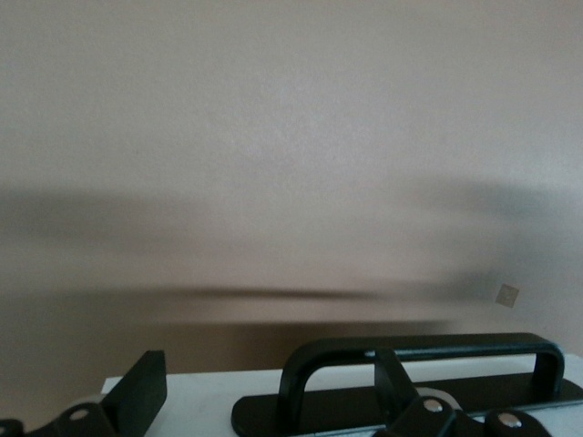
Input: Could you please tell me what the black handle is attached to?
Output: The black handle is on a white, flat-looking object.
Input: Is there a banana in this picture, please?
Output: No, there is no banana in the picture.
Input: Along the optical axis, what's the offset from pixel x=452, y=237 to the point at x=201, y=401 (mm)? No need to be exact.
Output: -168mm
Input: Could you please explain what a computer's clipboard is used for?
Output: It temporarily holds copied or cut content so that it can be pasted elsewhere.
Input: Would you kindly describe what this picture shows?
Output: The picture shows a white object with a black handle along the bottom edge, black gripper fingers in front of it, and a plain greyish-beige surface with blurry shadows or reflections and a small brownish square.
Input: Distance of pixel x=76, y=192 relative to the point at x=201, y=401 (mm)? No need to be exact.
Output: 163mm
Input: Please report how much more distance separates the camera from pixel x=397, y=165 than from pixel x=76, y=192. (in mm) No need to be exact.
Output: 80mm
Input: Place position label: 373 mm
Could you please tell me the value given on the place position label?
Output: 373 mm
